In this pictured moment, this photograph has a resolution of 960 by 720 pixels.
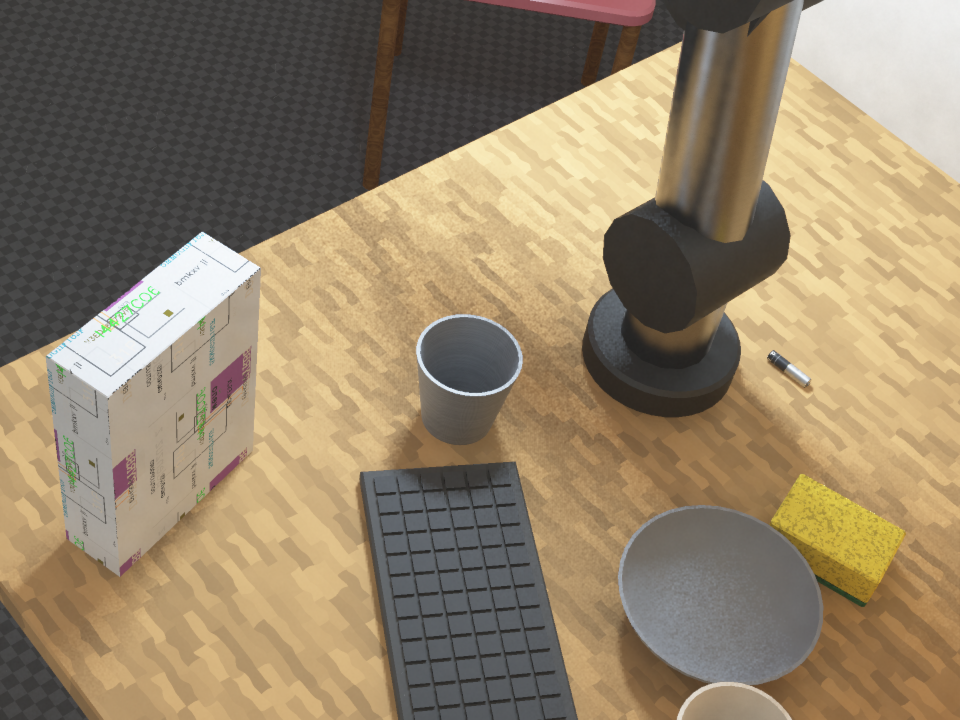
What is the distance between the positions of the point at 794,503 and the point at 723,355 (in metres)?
0.162

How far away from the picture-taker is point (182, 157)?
8.858 feet

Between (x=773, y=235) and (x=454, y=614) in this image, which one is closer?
(x=454, y=614)

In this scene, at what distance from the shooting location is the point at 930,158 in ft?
5.319

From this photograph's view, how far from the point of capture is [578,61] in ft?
9.940

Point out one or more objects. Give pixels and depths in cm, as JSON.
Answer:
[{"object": "cup", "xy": [468, 369], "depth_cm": 131.2}, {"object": "sponge", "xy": [838, 538], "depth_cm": 123.6}]

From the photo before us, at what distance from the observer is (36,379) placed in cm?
127.6

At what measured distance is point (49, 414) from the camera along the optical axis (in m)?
1.255

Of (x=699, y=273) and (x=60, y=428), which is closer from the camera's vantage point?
(x=60, y=428)

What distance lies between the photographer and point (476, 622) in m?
1.164

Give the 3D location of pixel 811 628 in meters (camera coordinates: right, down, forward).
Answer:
(0.255, 0.207, 1.186)

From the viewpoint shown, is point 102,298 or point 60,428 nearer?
point 60,428

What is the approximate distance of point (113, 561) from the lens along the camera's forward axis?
1155 millimetres

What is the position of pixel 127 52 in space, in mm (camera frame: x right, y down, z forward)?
(-655, -571, 2860)

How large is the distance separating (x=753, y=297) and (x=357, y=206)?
15.14 inches

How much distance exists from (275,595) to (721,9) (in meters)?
0.543

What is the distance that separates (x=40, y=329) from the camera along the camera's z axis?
7.896 ft

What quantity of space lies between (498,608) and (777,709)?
23.3cm
